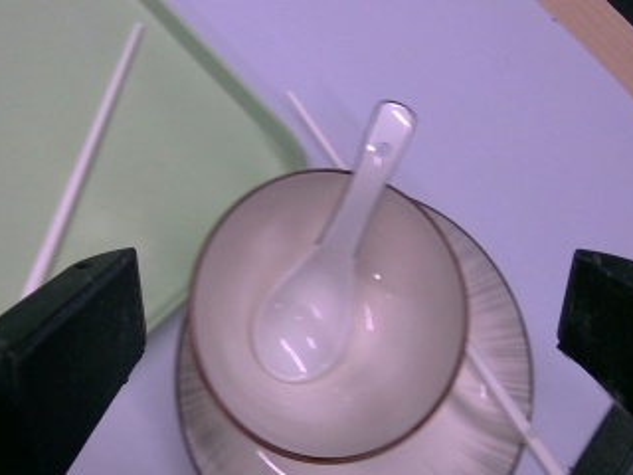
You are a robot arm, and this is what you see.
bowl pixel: (410, 327)
